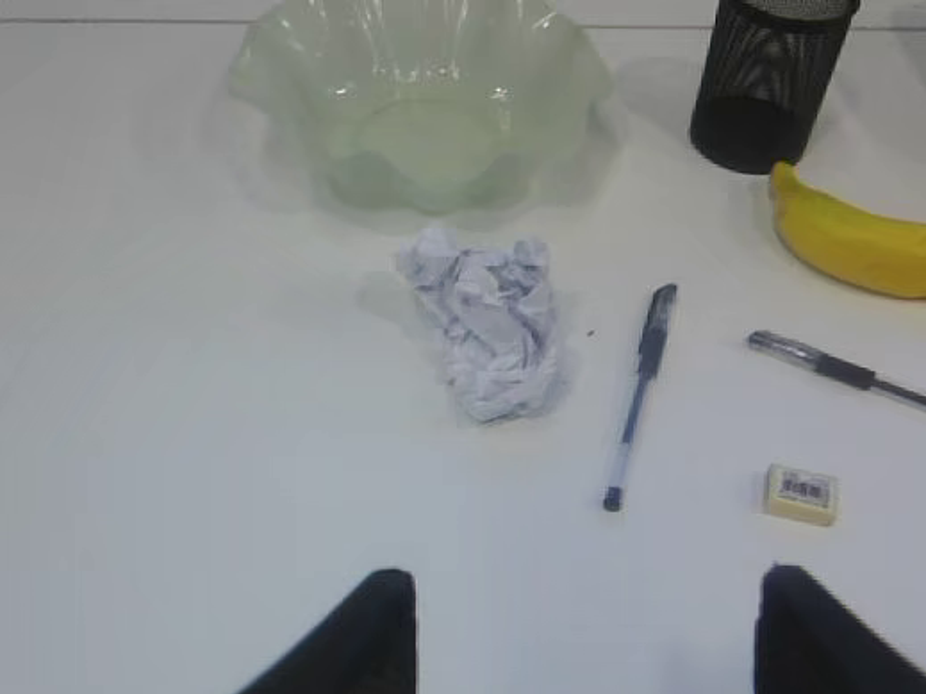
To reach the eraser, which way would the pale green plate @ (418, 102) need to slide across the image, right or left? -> Right
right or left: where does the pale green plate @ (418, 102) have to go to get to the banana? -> Right
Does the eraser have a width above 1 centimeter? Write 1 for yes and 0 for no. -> 1
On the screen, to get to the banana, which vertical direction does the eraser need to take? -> Up
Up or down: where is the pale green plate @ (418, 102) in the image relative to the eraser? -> Up
